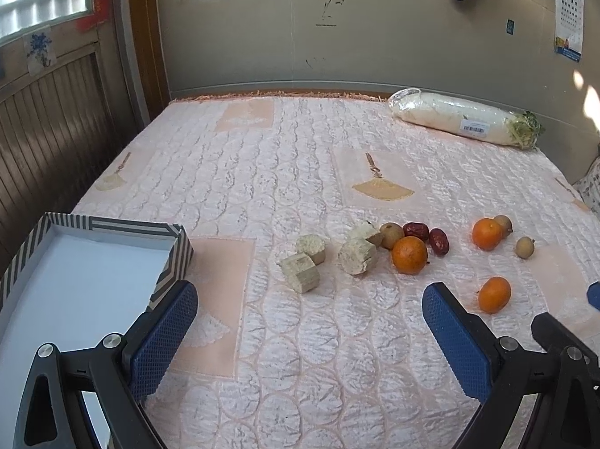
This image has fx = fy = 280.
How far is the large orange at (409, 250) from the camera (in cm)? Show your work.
Actual span: about 3.3 cm
Endpoints: (409, 235), (409, 274)
Span in pixels = 274 - 235 = 39 px
Distance = focal length * actual span / span in pixels = 280 * 3.3 / 39 = 23.7 cm
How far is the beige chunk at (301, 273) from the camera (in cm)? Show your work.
Actual span: about 2.9 cm
Endpoints: (292, 255), (309, 289)
Span in pixels = sqrt((309 - 292)^2 + (289 - 255)^2) = 38 px
Distance = focal length * actual span / span in pixels = 280 * 2.9 / 38 = 21.4 cm
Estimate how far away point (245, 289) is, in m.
0.218
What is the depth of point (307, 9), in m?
0.563
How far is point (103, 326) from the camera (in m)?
0.175
